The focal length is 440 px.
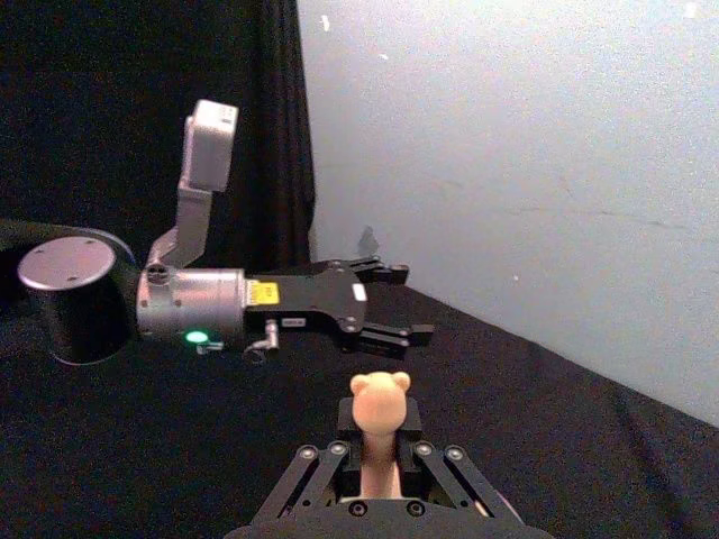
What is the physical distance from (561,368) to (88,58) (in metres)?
0.906

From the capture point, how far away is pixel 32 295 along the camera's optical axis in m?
0.286

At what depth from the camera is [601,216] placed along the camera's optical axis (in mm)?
468

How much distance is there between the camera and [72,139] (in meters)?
0.800

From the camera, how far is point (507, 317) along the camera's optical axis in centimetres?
59.8

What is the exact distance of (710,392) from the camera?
412 millimetres

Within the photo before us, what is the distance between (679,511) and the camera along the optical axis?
32.2 centimetres

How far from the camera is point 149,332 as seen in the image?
32.1 centimetres

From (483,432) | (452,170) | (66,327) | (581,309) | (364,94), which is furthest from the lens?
(364,94)

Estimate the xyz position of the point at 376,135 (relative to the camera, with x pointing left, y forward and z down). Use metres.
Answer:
(-0.035, 0.764, -0.233)

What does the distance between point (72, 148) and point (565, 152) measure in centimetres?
82.1

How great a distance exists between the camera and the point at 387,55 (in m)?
0.705

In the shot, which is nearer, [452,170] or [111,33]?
[452,170]

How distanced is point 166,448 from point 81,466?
2.64 inches

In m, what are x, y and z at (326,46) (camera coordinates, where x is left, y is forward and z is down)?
(0.058, 0.844, -0.428)

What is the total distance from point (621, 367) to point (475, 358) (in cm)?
15.5

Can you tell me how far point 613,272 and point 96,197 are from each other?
869mm

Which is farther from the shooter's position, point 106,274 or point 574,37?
point 574,37

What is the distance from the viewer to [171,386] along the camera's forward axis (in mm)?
485

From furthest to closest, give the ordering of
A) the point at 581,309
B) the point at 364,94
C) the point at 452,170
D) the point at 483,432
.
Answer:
the point at 364,94 → the point at 452,170 → the point at 581,309 → the point at 483,432

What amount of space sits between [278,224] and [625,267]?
695mm

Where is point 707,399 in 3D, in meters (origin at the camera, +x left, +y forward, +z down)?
(-0.332, 0.415, 0.123)

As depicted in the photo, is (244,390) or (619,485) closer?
(619,485)
